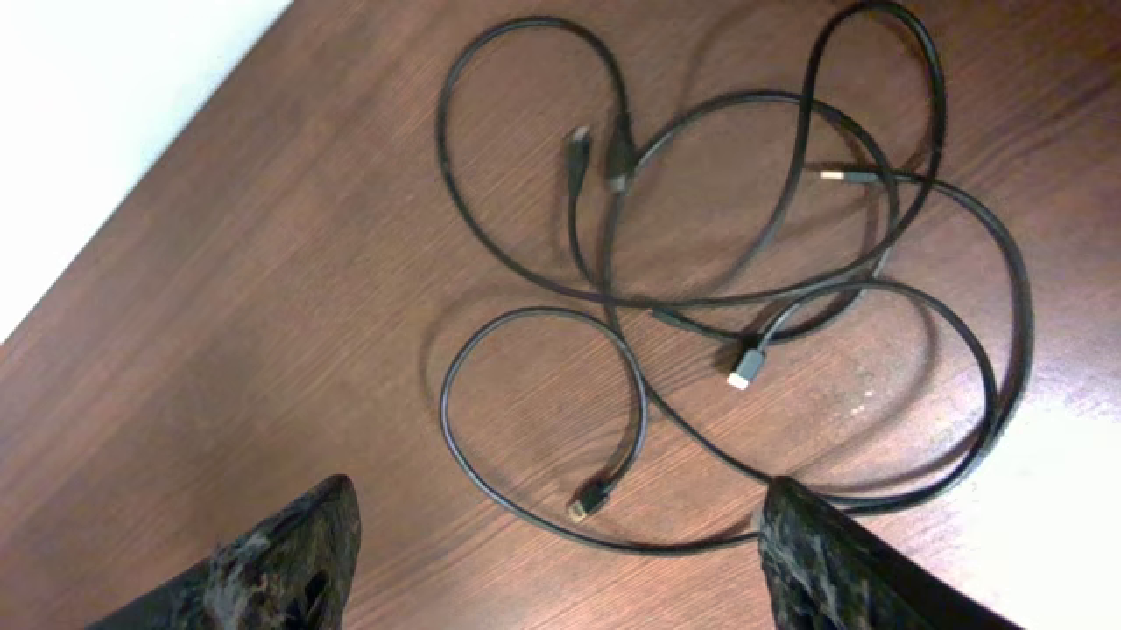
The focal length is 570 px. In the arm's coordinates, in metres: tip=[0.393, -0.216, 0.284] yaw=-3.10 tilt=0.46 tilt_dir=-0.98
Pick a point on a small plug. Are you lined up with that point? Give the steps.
Small plug: at (748, 366)
Going straight down, the gripper lands at: (667, 346)
Error right in the image ≈ 0.052 m
Error up in the image ≈ -0.010 m
Image right, in the arm's axes = (cos(yaw), sin(yaw)) = (cos(-3.10), sin(-3.10)) = (-0.999, -0.042)
Image up, in the arm's axes = (-sin(yaw), cos(yaw)) = (0.042, -0.999)
Move = error right * image right + error up * image up = 0.052 * (-0.999, -0.042) + (-0.010) * (0.042, -0.999) = (-0.052, 0.008) m
Goal = tip + move = (0.393, -0.216) + (-0.052, 0.008) = (0.341, -0.208) m
Length of the move = sqrt((-0.052)^2 + 0.008^2) = 0.053 m
Lined up (within 0.02 m)? 0.053 >= 0.02, so no
